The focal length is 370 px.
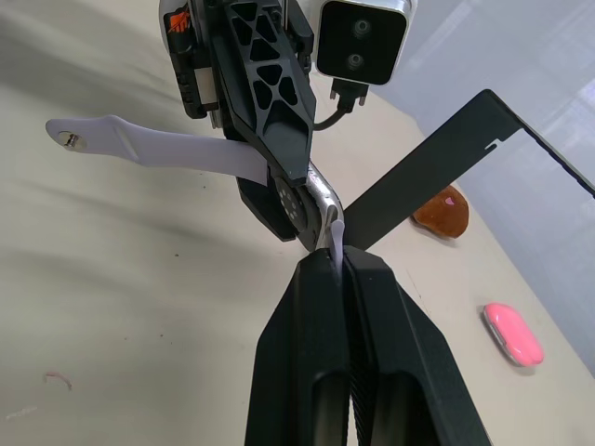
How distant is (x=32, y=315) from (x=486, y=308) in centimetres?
42.0

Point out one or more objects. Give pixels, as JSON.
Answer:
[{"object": "long band", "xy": [150, 148]}]

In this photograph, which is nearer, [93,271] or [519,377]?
[93,271]

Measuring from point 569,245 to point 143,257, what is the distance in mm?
836

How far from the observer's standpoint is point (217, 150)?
11.3cm

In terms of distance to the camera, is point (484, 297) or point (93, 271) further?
point (484, 297)

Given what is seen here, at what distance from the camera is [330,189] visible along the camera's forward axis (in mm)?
104

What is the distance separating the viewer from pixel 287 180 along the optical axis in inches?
4.12

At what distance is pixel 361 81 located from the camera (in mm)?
189

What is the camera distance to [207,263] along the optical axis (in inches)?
8.59

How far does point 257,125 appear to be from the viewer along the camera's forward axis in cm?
10.6

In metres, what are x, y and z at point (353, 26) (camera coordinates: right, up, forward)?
(0.026, 0.089, 0.167)

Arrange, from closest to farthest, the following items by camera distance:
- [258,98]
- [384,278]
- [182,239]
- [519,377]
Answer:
[384,278], [258,98], [182,239], [519,377]

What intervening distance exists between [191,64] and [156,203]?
10.1 centimetres

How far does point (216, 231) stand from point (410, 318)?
0.19m

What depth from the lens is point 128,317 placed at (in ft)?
0.55

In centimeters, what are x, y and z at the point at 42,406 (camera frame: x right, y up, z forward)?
(-9.1, -6.7, 13.0)

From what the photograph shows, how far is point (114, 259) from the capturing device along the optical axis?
0.18 meters
